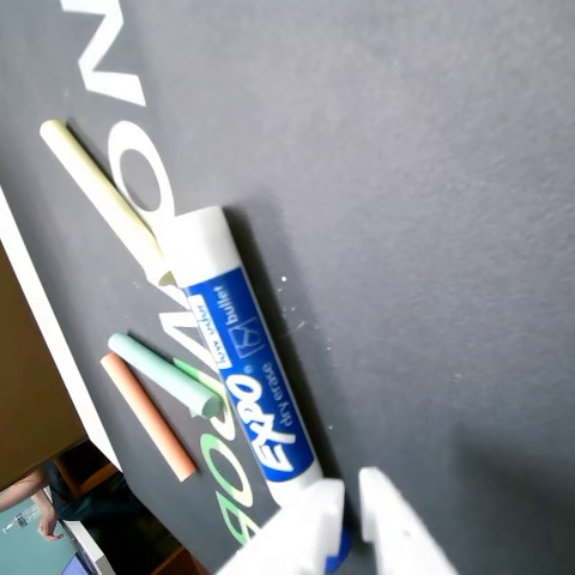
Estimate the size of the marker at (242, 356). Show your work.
True size ≈ 8.3 cm
Opposite edges: (187, 214), (293, 488)
Size in the image = sqrt((293 - 187)^2 + (488 - 214)^2) = 294 px
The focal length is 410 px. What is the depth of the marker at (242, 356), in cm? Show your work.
Distance = focal length * true size / size in the image = 410 * 8.3 / 294 = 11.6 cm
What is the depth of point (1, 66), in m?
0.19
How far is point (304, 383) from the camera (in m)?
0.12
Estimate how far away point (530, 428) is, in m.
0.08
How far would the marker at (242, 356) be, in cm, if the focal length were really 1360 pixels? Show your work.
Distance = focal length * true size / size in the image = 1360 * 8.3 / 294 = 38.4 cm
